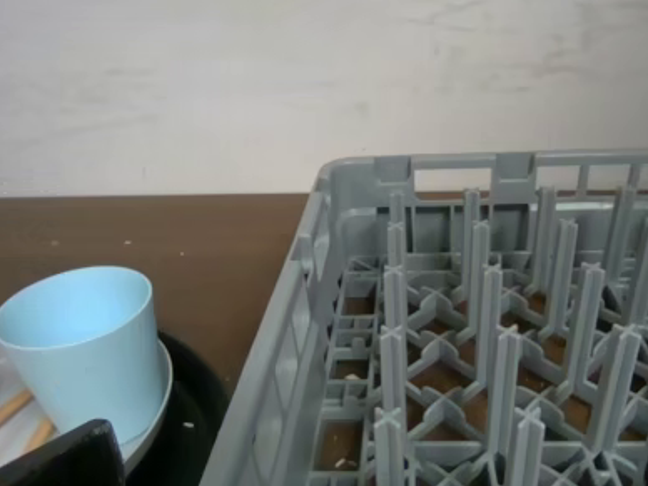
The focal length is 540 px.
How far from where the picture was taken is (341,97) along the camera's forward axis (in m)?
0.591

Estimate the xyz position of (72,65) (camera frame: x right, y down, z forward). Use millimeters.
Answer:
(-276, -196, 629)

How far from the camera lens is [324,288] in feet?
1.177

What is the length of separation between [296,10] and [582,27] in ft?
0.937

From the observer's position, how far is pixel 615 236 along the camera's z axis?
0.387 metres

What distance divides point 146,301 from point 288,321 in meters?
0.087

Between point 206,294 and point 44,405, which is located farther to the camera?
point 206,294

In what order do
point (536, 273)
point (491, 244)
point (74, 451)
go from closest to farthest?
1. point (74, 451)
2. point (536, 273)
3. point (491, 244)

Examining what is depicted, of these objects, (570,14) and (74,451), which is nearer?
(74,451)

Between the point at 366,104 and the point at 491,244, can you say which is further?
the point at 366,104

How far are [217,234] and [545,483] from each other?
40.6cm

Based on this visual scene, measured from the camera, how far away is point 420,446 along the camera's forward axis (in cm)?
28.0

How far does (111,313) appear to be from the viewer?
1.102 ft

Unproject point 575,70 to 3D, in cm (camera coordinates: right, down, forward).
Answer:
(25.7, -17.6, 53.2)

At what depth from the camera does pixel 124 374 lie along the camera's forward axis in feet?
0.965

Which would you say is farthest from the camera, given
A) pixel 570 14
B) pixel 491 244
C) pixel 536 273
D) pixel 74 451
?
pixel 570 14

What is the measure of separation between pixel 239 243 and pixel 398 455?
0.356 meters

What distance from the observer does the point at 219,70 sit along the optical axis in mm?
602

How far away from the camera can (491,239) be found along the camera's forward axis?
0.454 meters

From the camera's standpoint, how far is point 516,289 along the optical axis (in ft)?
1.338

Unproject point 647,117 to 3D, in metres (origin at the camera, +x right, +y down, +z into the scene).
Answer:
(0.339, -0.132, 0.538)

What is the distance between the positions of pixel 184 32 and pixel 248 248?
0.797 ft

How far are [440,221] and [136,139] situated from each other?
0.390m
